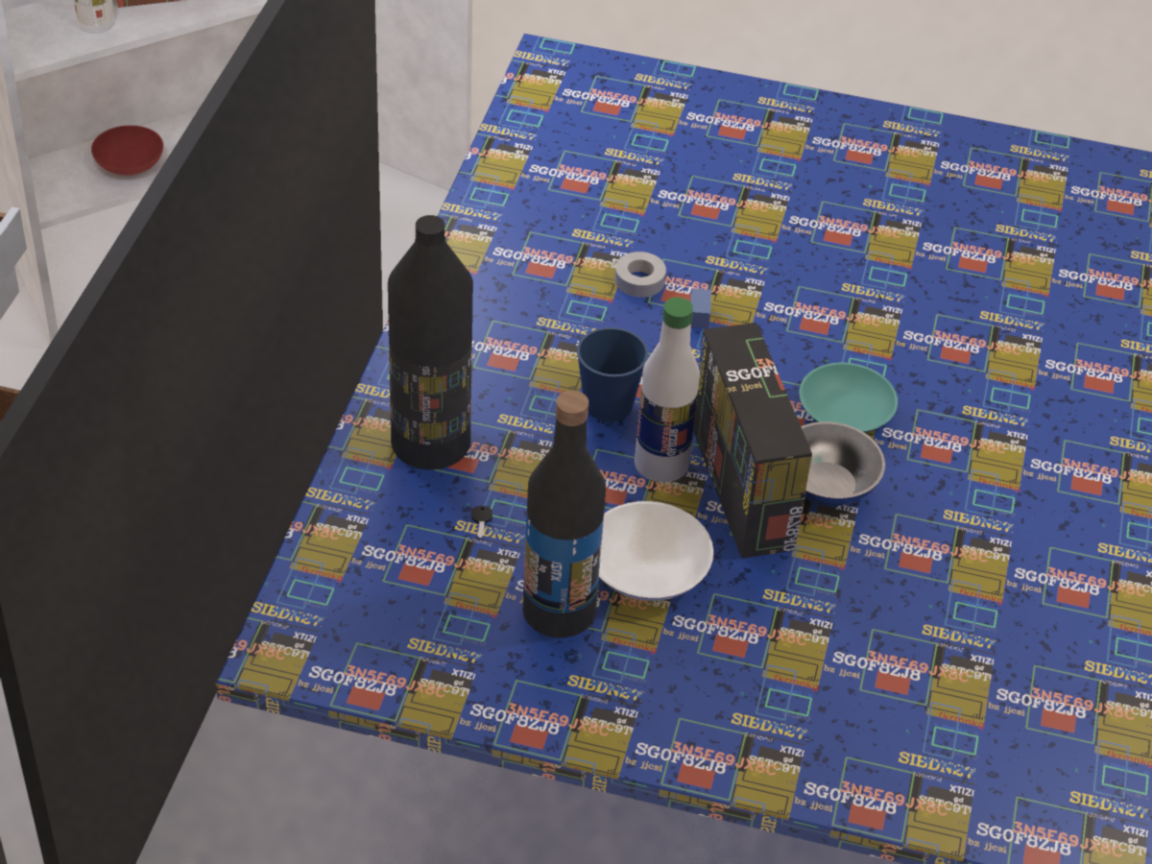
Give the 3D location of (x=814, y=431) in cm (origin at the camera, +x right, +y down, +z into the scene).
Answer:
(26.2, -0.1, 236.6)

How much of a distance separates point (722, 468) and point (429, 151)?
149.3cm

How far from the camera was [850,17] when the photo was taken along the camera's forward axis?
4095 mm

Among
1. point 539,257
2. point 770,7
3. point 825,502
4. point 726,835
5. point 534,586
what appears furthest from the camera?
point 770,7

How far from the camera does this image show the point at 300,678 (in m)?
2.14

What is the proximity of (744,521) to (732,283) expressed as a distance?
17.11 inches

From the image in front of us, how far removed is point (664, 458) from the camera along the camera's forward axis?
2.32 meters

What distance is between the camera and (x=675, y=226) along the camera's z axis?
104.32 inches

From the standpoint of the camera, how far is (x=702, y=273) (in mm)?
2591

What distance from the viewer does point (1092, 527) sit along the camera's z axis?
2328 mm

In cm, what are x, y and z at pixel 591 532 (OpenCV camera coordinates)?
(1.5, 9.7, 208.7)

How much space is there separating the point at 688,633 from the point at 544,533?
0.22 m

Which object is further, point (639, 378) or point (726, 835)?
point (726, 835)

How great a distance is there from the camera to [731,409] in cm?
223.4

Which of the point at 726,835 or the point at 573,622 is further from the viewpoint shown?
the point at 726,835

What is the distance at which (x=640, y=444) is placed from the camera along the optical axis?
7.632 ft

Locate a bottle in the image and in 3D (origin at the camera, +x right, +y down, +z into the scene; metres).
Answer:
(668, 398), at (0.097, -0.035, 2.255)

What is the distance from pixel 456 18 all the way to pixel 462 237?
908mm
